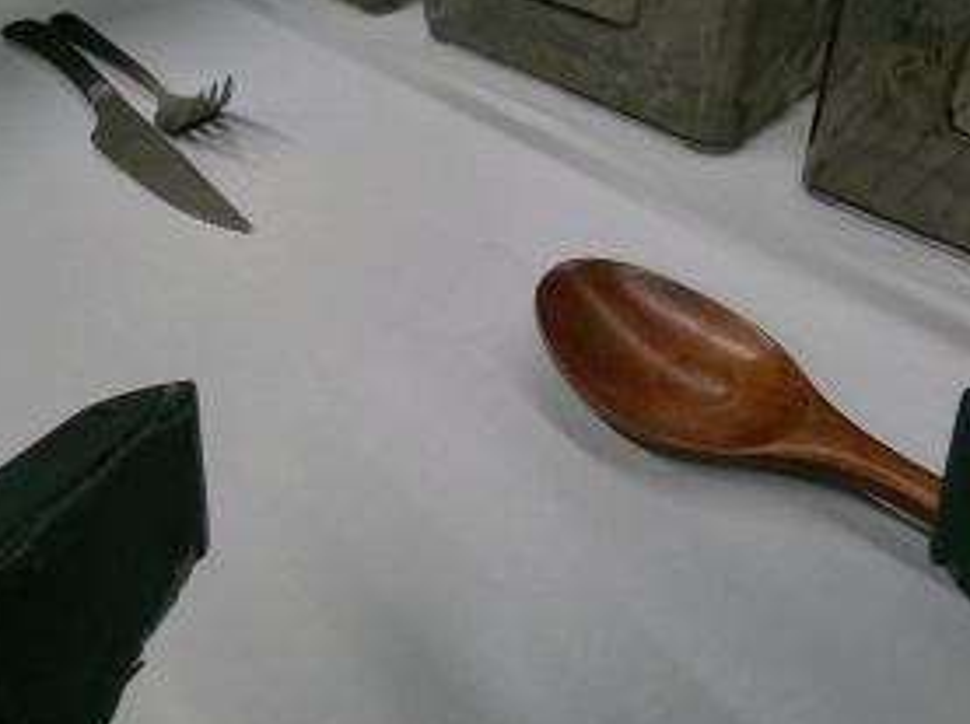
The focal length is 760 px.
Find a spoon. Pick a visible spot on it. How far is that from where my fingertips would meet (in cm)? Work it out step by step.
Where the fingertips would meet: pixel (550, 394), depth ≈ 11.2 cm
Spoon: pixel (688, 379), depth ≈ 16.1 cm
Forward = object depth - fingertip depth = 16.1 - 11.2 = 4.9 cm
Right of the fingertips ≈ 3.3 cm
Down from the fingertips ≈ 0.0 cm
Straight-line distance = √(forward² + right² + down²) = √(4.9² + 3.3² + 0.0²) = 5.9 cm
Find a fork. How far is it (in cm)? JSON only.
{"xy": [183, 113], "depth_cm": 28.5}
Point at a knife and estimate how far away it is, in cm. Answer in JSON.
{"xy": [127, 138], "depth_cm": 28.2}
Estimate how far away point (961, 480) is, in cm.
7.6
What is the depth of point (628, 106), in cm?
24.8
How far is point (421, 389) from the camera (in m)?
0.183
